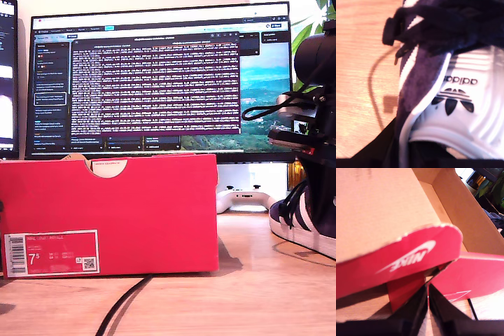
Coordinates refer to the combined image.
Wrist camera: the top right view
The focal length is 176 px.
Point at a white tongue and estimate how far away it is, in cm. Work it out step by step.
Position in the image: (466, 109)
Edges: (464, 154), (474, 50)
Apparent size = sqrt((474 - 464)^2 + (154 - 50)^2) = 104 px
Real size: about 4.8 cm
Distance from the camera = focal length * real size / apparent size = 176 * 4.8 / 104 = 8.1 cm
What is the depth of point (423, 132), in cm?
8.4
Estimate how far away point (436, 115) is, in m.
0.084
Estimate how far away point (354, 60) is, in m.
0.179
